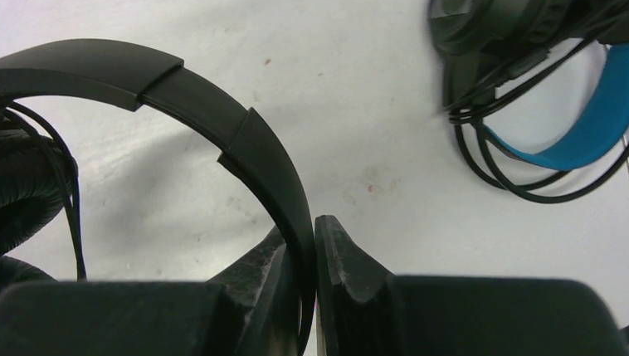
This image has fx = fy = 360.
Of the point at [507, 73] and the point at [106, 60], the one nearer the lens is the point at [106, 60].
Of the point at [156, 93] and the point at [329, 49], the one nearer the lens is the point at [156, 93].
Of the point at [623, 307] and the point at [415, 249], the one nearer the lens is the point at [415, 249].
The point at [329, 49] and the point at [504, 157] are 183mm apart.
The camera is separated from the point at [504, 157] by 321mm.
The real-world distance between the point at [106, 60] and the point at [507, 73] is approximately 230mm.
